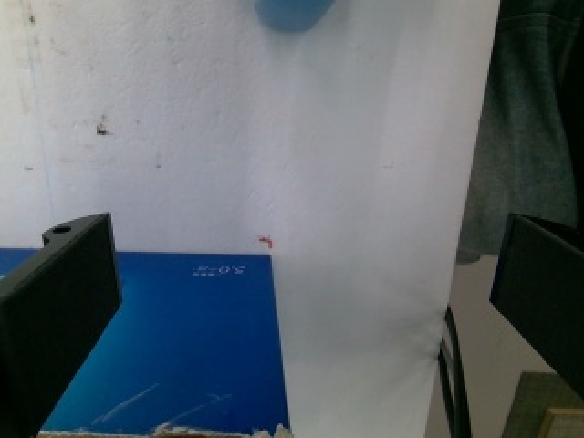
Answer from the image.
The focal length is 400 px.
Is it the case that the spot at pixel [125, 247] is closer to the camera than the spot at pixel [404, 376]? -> yes
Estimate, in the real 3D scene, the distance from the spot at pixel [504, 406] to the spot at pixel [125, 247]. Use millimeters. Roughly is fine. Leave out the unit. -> 1297
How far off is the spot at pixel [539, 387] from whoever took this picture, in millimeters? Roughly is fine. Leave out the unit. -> 1183
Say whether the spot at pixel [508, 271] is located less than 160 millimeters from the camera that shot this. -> yes
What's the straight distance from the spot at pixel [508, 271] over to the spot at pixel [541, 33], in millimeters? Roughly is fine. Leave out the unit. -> 338
